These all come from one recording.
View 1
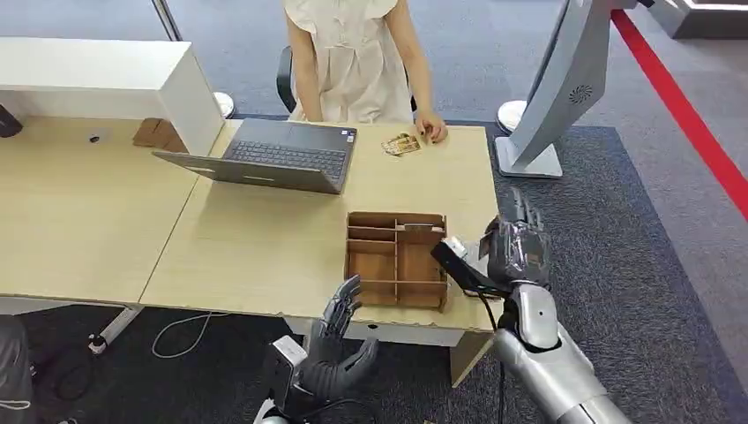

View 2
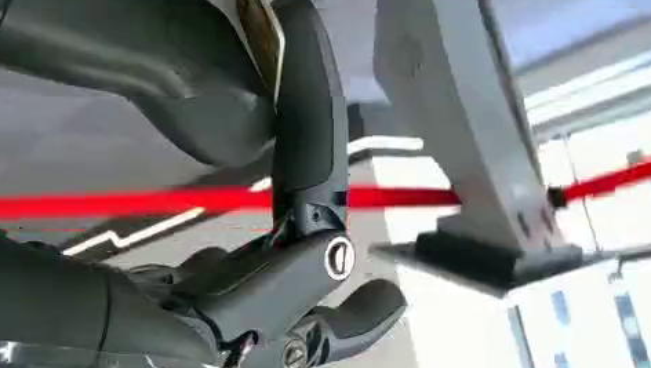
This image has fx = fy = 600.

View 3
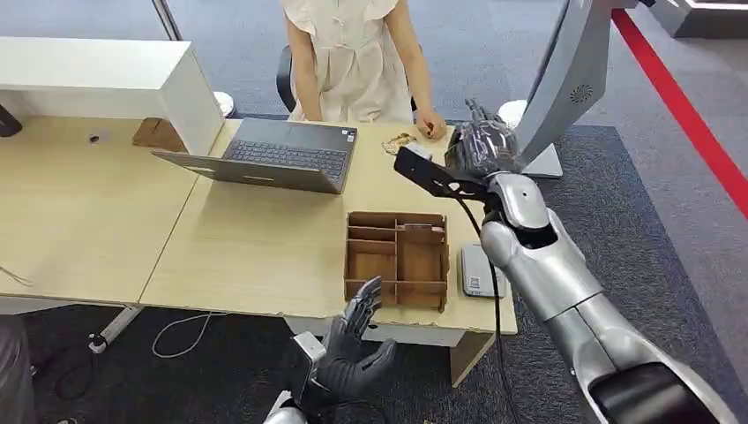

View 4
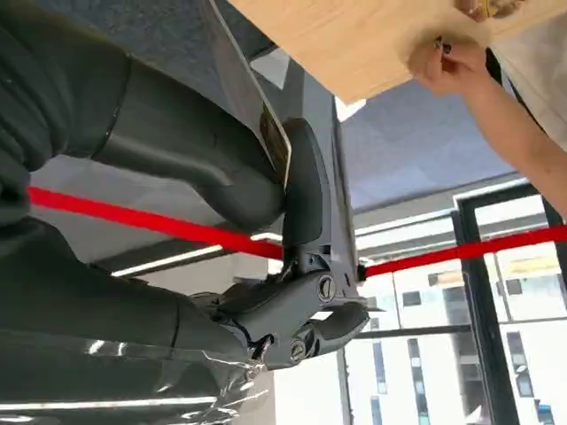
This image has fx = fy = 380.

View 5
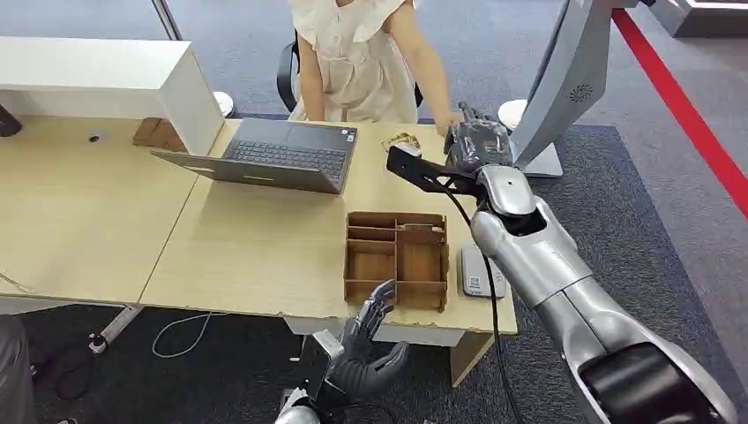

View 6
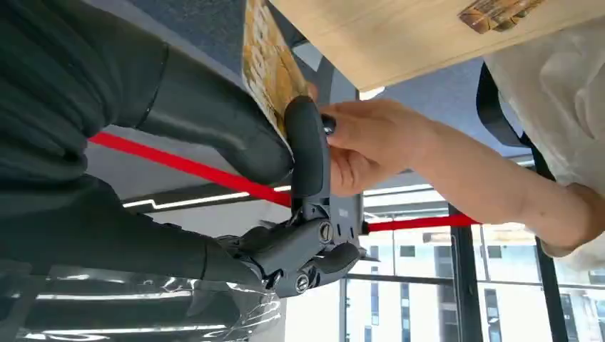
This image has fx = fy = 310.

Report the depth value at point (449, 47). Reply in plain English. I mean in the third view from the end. That's 18.5 inches.
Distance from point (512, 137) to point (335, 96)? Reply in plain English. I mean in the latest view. It comes to 29.0 inches.
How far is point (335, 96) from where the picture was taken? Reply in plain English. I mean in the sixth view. 54.6 inches from the camera.
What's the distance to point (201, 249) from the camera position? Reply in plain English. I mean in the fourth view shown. It's 151.7 inches away.
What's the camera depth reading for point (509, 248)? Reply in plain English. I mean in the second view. 45.7 inches.
